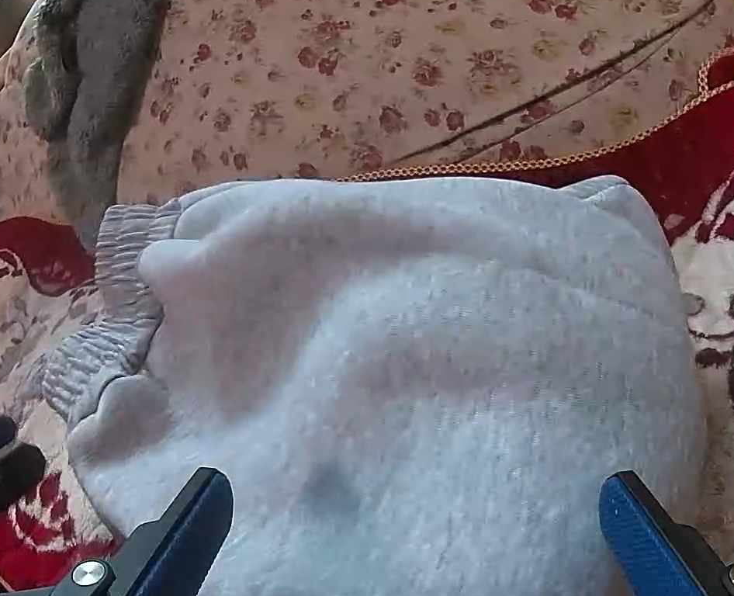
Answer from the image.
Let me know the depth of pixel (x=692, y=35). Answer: That's 31.7cm.
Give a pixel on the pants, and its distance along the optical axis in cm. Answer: (x=422, y=424), 13.2cm
